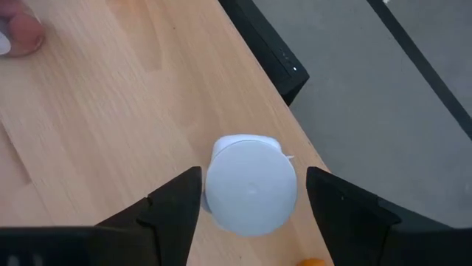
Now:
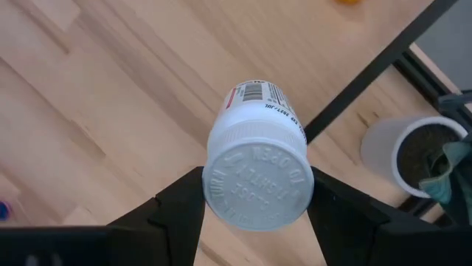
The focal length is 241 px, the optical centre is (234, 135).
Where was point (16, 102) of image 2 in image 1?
out of view
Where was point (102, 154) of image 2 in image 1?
out of view
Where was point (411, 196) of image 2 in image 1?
out of view
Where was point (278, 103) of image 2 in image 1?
moved
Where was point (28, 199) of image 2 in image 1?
out of view
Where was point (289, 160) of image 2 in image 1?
moved
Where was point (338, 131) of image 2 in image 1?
out of view
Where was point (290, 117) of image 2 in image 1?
moved
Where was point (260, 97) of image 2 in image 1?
moved
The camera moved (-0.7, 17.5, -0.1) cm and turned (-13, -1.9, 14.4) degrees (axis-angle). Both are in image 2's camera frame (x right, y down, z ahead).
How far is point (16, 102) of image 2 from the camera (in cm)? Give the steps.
Match in image 1: out of view, so can't triangulate
Estimated depth ≈ 36.0 cm
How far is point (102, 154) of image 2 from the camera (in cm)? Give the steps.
Match in image 1: out of view, so can't triangulate
Estimated depth ≈ 36.6 cm
